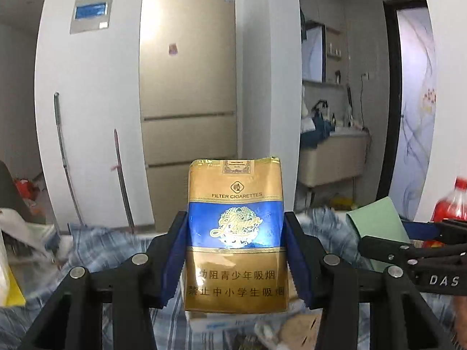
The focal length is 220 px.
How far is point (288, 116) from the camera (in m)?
1.42
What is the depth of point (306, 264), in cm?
8.3
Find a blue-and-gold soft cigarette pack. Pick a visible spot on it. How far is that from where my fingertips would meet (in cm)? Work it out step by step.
Where the fingertips would meet: at (235, 216), depth ≈ 13.1 cm
Blue-and-gold soft cigarette pack: at (236, 271), depth ≈ 10.4 cm
Ahead = object depth - fingertip depth = 10.4 - 13.1 = -2.7 cm
Right of the fingertips ≈ 0.1 cm
Down from the fingertips ≈ 2.3 cm
Total distance = √(ahead² + right² + down²) = √((-2.7)² + 0.1² + 2.3²) = 3.5 cm
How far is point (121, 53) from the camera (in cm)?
130.3
